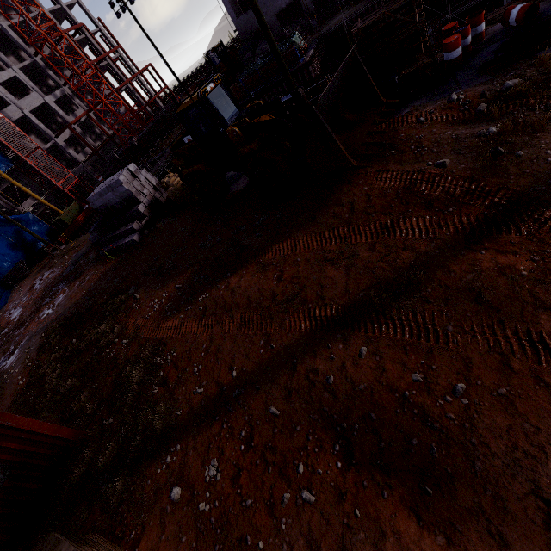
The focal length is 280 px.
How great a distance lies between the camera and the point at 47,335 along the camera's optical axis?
1545 centimetres

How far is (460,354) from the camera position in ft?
15.3

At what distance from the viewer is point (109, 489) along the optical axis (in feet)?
21.3

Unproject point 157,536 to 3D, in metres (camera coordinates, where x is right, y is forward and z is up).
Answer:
(-2.33, 5.43, -5.15)

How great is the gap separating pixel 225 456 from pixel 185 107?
11792 millimetres

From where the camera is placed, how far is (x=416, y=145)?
8.56 meters

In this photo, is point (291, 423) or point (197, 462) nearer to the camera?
point (291, 423)

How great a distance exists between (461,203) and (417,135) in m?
3.60

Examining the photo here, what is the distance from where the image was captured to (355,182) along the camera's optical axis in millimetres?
8852

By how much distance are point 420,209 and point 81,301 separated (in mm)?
17802

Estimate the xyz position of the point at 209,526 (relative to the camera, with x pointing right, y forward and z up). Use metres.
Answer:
(-1.23, 5.13, -4.68)

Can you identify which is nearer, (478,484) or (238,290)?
(478,484)

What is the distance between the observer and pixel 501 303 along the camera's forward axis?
4.78 m

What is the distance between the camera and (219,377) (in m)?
7.13

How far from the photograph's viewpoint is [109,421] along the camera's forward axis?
26.8 feet

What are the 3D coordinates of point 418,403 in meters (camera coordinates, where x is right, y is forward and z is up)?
(2.35, 4.52, -2.10)

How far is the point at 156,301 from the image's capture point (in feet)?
37.1

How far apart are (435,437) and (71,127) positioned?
48.8 metres

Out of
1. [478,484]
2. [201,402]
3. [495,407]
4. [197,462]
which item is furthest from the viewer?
[201,402]

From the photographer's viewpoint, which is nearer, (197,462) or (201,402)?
(197,462)

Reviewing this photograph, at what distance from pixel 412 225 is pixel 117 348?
36.3ft

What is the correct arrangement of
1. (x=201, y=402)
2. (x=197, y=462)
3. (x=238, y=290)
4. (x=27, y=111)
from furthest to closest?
(x=27, y=111) > (x=238, y=290) > (x=201, y=402) > (x=197, y=462)

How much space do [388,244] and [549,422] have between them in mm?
4267
